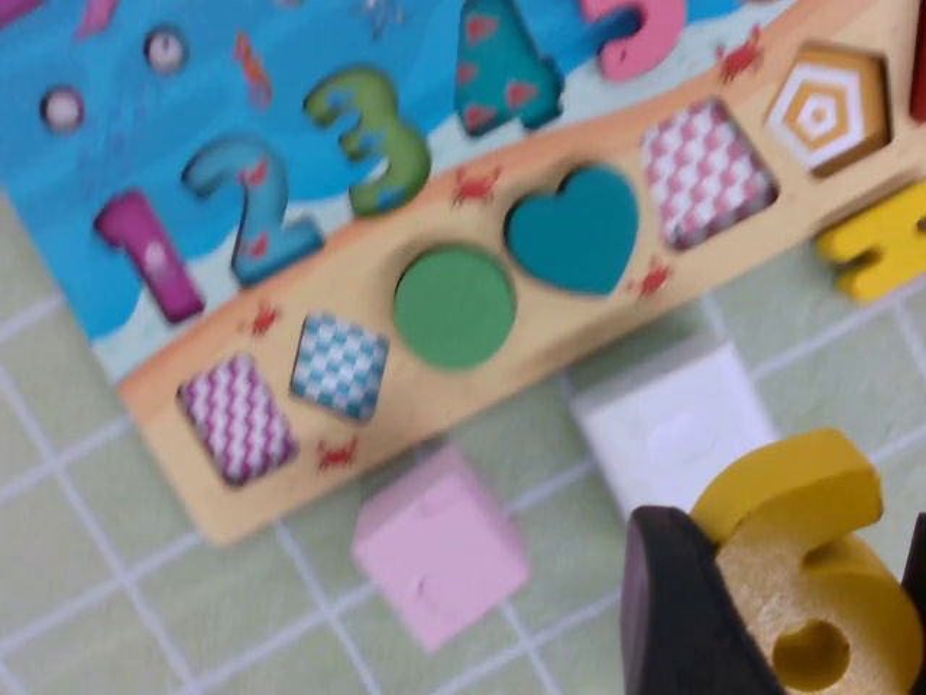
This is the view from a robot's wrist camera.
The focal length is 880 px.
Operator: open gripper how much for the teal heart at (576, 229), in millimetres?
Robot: That'd be about 36 millimetres.
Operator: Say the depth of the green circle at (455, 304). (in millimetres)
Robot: It's about 250 millimetres away.
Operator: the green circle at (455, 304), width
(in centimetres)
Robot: It measures about 3.5 centimetres.
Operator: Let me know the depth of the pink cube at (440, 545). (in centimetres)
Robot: Around 23.3 centimetres.
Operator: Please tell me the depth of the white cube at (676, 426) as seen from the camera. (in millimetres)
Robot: Somewhere near 238 millimetres.
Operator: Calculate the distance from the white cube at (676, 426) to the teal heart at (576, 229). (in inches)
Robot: About 2.4 inches.
